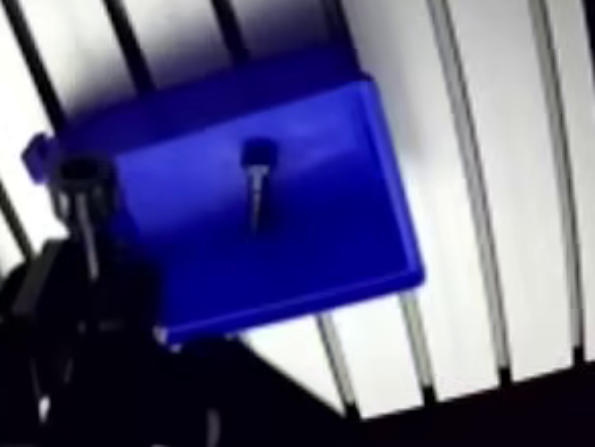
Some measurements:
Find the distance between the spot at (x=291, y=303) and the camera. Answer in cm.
35.9
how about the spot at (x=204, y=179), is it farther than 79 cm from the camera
no
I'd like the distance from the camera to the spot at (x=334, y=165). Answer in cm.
40.0
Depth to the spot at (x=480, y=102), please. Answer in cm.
38.6
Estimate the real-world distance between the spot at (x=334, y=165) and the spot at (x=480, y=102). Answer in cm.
8.2
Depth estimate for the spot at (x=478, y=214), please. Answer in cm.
42.7
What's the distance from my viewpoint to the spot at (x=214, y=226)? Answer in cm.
41.5
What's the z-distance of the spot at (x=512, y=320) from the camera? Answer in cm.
45.4
